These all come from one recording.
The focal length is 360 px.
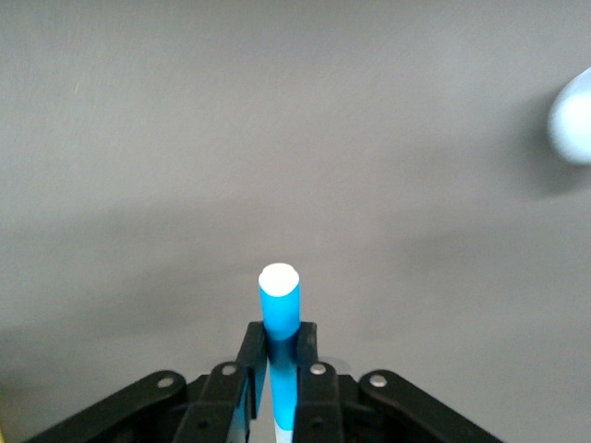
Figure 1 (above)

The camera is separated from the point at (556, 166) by 30.8 cm.
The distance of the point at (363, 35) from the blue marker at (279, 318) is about 23.2 cm.
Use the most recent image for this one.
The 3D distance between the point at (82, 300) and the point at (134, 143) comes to 15.1 cm.
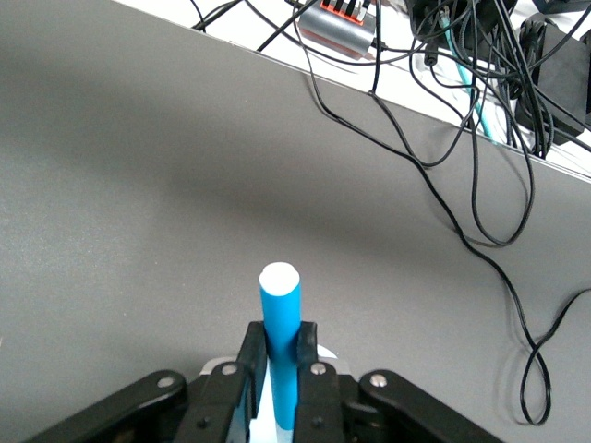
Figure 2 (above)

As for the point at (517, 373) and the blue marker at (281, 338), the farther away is the point at (517, 373).
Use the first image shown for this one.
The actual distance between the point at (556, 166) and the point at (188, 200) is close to 31.8 cm.
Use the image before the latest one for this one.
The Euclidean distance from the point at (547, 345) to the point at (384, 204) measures 23.6 cm.
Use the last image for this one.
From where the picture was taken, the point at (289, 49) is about 42.3 cm away.
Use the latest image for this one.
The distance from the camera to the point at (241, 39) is 40.9 cm.
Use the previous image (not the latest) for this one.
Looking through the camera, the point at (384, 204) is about 30.8 cm away.
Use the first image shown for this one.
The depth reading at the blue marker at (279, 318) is 13.3 cm.
